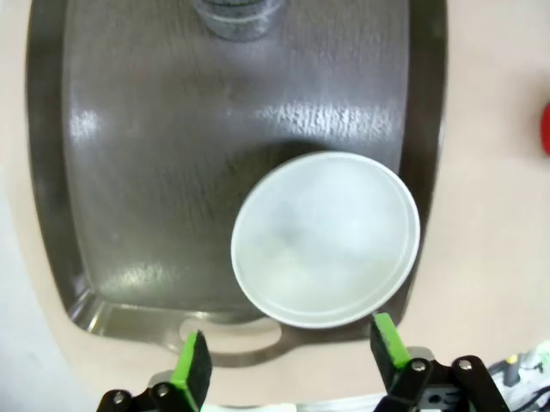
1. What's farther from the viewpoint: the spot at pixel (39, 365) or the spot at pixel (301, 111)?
the spot at pixel (39, 365)
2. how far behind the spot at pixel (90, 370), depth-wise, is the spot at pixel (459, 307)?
5.1 cm
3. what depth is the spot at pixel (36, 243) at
20.2 cm
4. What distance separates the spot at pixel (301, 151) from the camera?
21.1 cm
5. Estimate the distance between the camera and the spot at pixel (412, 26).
18.7 cm
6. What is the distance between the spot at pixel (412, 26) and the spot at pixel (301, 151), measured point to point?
13.2 cm
